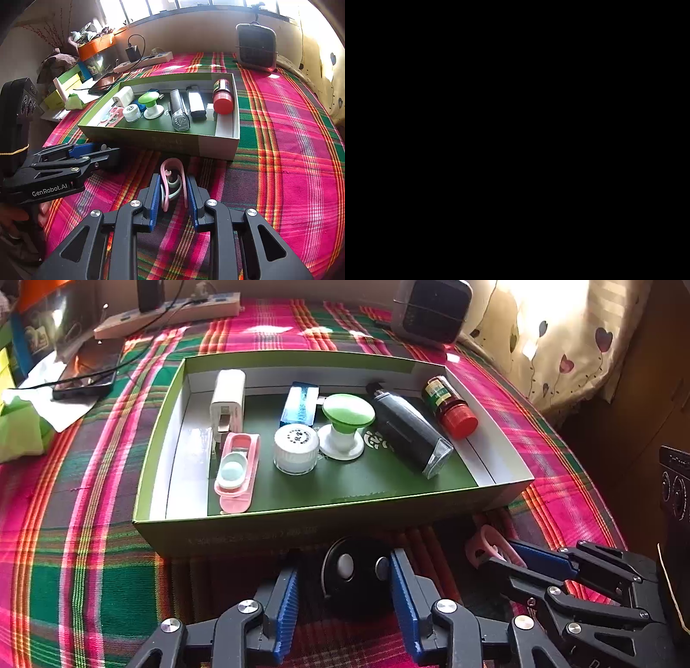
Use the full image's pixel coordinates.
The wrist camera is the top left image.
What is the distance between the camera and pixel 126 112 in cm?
19.7

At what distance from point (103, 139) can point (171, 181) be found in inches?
5.25

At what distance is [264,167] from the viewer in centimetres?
11.5

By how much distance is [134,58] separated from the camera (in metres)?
0.443

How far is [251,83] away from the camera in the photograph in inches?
8.58

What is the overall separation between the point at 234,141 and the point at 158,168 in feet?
0.279

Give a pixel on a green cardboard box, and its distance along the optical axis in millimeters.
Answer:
(142, 135), 143 millimeters

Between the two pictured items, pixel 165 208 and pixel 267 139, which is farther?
pixel 267 139

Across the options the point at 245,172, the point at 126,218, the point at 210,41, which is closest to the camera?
the point at 126,218

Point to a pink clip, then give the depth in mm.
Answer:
[172,178], 121 mm

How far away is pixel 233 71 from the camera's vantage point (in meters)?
0.267

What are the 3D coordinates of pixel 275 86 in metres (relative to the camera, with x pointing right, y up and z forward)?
(0.228, 0.127, 0.203)

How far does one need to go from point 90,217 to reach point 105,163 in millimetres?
72

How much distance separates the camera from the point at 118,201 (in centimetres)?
12.9

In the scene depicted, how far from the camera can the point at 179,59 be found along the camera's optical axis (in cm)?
40.4

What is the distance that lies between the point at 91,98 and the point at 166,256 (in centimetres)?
40.1

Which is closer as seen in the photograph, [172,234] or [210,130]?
[172,234]

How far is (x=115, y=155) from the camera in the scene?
14.2 centimetres

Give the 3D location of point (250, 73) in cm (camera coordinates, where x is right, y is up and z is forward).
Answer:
(19.6, 17.8, 25.2)
